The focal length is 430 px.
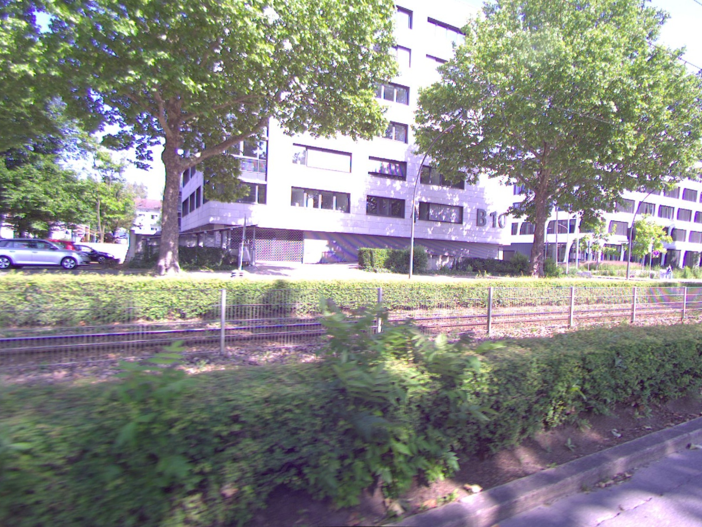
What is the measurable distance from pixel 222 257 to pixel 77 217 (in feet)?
82.7

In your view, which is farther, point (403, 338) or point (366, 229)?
point (366, 229)

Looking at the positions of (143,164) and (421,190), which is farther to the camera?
(421,190)

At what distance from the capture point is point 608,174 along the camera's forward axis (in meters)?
28.7

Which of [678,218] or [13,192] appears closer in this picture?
[13,192]

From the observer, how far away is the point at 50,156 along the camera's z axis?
3639cm

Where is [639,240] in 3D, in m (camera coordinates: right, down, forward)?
(35.29, -2.73, 51.36)

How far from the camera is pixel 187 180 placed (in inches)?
1761

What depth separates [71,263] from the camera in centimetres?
2168

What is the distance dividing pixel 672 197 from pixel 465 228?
54898mm

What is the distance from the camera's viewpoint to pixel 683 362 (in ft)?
13.8

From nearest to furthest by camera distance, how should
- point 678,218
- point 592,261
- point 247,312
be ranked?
1. point 247,312
2. point 592,261
3. point 678,218

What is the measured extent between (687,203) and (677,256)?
953 centimetres

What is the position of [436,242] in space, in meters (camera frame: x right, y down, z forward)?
(8.38, -1.93, 41.78)

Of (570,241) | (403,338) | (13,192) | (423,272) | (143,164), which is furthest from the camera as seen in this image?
(570,241)

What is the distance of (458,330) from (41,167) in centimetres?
4050

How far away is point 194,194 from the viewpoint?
128 ft

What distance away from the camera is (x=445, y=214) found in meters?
41.9

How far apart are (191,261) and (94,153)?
88.5 feet

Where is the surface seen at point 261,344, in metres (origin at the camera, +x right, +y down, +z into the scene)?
(-1.41, 1.23, 6.90)

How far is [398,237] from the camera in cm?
3996

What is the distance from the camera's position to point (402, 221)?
3926 centimetres

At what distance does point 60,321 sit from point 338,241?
29.7 m
